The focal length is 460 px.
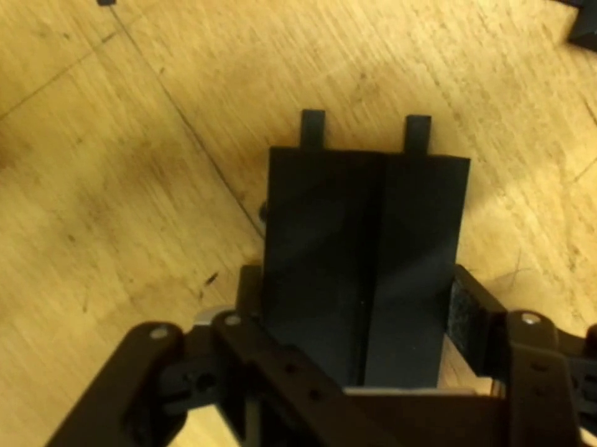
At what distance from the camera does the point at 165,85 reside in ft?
0.500

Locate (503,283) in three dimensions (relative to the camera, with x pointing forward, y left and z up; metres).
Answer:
(0.172, -0.074, -0.022)

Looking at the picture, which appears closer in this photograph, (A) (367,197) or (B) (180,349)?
(B) (180,349)

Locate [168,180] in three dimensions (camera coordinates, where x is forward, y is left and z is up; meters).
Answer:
(0.159, 0.046, 0.015)

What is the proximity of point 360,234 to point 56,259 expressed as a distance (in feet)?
0.367

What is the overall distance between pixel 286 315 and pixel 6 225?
108 millimetres

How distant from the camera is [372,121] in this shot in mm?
157

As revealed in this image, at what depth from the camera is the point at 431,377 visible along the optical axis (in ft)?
0.518

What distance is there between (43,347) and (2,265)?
0.036 meters

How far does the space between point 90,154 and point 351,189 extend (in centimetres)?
9.2

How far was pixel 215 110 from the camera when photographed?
15.5cm

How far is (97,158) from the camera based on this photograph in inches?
6.17

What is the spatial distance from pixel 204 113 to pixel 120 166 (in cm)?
3.5

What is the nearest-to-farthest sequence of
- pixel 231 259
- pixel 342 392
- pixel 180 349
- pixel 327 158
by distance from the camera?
pixel 342 392 < pixel 180 349 < pixel 327 158 < pixel 231 259

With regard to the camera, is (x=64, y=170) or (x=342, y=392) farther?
(x=64, y=170)

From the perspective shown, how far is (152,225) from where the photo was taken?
163mm

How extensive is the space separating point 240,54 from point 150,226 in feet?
0.223

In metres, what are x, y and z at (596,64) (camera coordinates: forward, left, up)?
(0.155, -0.096, 0.052)

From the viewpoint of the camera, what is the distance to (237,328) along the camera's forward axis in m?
0.115

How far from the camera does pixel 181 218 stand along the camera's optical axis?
163mm

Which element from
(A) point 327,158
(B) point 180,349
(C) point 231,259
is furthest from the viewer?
(C) point 231,259

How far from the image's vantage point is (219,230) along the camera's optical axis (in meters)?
0.164

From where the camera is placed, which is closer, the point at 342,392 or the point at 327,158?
the point at 342,392
